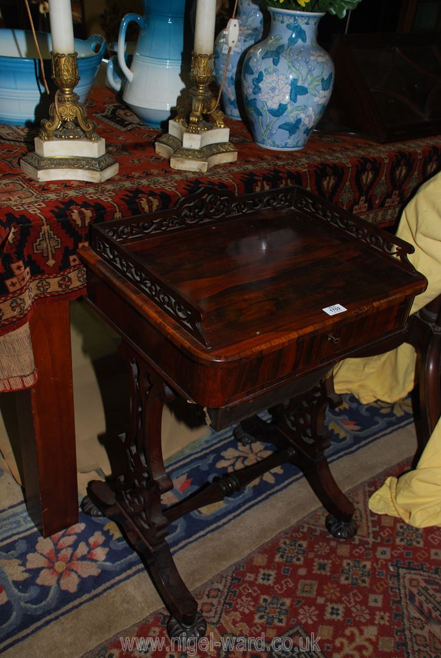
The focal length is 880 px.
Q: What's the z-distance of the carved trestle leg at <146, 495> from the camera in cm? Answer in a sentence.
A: In this image, the depth of the carved trestle leg at <146, 495> is roughly 158 cm.
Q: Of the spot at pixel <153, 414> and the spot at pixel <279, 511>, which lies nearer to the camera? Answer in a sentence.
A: Looking at the spot at pixel <153, 414> and the spot at pixel <279, 511>, what sits nearer the lens is the spot at pixel <153, 414>.
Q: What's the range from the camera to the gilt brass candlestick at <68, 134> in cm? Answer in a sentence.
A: The gilt brass candlestick at <68, 134> is at a depth of 145 cm.
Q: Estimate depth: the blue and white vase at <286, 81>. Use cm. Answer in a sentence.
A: The camera is separated from the blue and white vase at <286, 81> by 160 cm.
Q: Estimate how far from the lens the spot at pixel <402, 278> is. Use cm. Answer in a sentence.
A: In camera coordinates, the spot at pixel <402, 278> has a depth of 145 cm.
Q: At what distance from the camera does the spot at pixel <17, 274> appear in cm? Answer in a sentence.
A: The distance from the camera to the spot at pixel <17, 274> is 136 cm.
